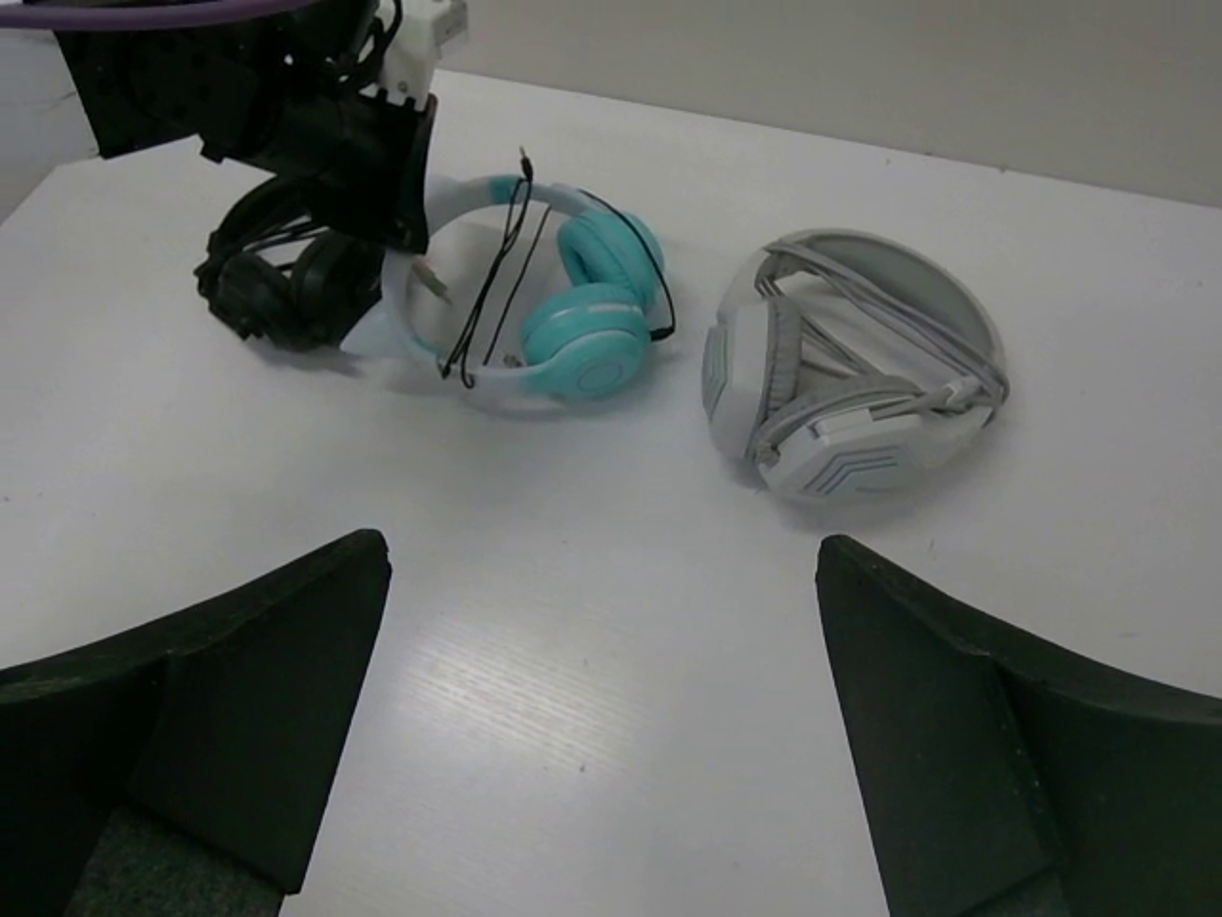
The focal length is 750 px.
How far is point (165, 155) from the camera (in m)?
0.721
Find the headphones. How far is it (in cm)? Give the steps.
Location: (829, 430)
Endpoints: (760, 305), (954, 453)
Size in the image = √((954 - 760)² + (453 - 305)²) = 244 px
Actual size ≈ 14.8 cm
Depth = focal length · actual size / size in the image = 750 · 14.8 / 244 = 45.5 cm
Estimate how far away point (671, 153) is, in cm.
66.6
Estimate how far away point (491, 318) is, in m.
0.594
